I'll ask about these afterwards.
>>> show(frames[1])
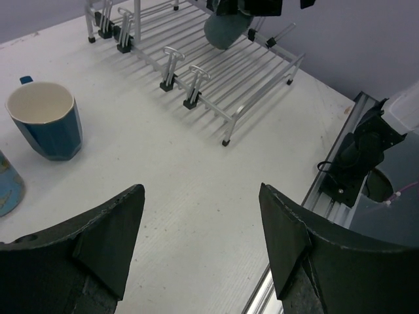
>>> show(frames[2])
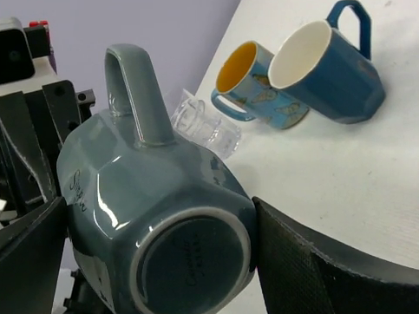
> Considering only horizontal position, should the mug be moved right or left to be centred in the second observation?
Left.
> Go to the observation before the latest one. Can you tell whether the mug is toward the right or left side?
Left.
